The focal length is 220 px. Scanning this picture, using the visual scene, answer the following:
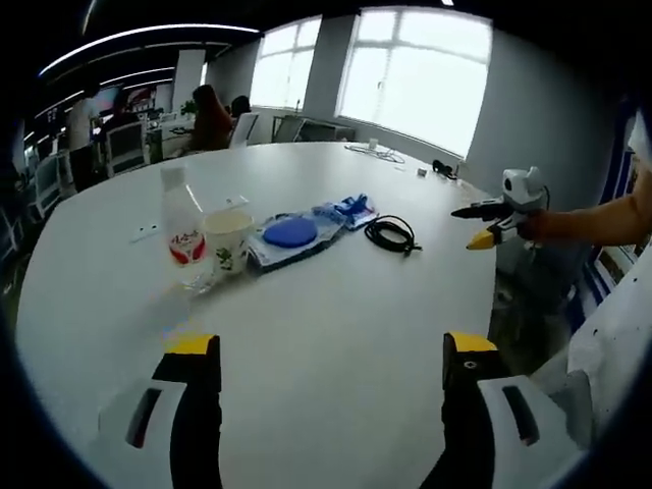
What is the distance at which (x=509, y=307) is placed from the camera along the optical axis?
4.993ft

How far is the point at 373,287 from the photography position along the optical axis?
337 millimetres

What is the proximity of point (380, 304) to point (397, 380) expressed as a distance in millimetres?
124

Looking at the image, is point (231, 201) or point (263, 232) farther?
point (231, 201)

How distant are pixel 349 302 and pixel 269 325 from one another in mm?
120

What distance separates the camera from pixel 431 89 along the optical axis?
1686mm

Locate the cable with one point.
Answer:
(392, 235)

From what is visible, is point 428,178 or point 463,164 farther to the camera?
point 463,164

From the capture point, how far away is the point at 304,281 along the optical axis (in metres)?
0.322

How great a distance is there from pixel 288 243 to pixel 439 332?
11.47 inches

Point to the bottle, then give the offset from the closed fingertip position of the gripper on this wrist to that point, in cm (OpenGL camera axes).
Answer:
[184, 233], offset (-15.9, 6.1, -7.2)

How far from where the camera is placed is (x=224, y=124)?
150.4 cm

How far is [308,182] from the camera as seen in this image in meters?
0.666

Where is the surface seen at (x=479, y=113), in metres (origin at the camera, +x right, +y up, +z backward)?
(1.408, 1.236, -1.401)

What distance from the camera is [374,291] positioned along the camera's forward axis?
331 millimetres

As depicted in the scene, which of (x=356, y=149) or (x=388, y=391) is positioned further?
(x=356, y=149)

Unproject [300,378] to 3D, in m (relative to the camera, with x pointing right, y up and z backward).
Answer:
(-0.034, -0.147, -0.198)

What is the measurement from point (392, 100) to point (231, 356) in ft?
8.867

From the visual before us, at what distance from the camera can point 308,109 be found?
9.083ft
